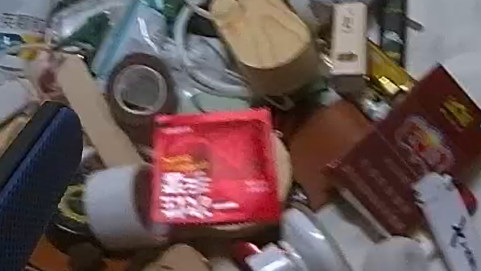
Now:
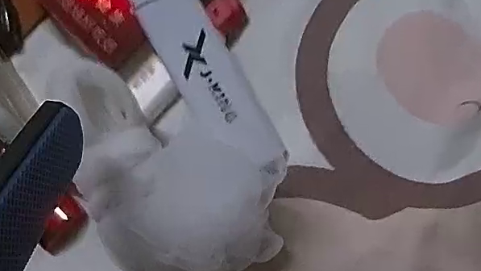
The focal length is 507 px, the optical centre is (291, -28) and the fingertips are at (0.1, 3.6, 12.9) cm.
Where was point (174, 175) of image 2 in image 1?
out of view
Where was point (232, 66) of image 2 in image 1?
[476, 238]
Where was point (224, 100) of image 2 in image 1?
[471, 259]
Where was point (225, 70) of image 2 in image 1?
[473, 241]
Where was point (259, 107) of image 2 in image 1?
out of view
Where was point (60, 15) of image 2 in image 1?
[366, 205]
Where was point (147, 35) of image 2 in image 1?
[428, 221]
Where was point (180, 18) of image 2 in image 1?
[449, 210]
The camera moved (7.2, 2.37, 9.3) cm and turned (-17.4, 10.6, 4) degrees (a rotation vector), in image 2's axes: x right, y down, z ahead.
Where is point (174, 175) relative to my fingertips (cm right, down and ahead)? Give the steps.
In image 1: out of view, so can't triangulate
Depth by eye ≈ 12.4 cm
Right of the camera ≈ -3.1 cm
Down from the camera ≈ 5.4 cm
Offset = (right, down, depth) - fingertips = (-3.1, 5.4, 12.4) - (0.1, 3.6, 12.9) = (-3.2, 1.8, -0.5) cm
Between the fingers? maybe
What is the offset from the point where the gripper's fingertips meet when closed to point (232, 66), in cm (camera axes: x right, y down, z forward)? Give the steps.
In image 1: (476, 238)
Lens distortion: too large to triangulate
Depth by eye ≈ 15.4 cm
Right of the camera = (x - centre x) * depth / focal length = (232 - 291) * 15.4 / 507 = -1.8 cm
Down from the camera = (y - centre y) * depth / focal length = (66 - (-28)) * 15.4 / 507 = 2.9 cm
Offset = (right, down, depth) - fingertips = (-1.8, 2.9, 15.4) - (0.1, 3.6, 12.9) = (-1.9, -0.7, 2.5) cm
Between the fingers? no
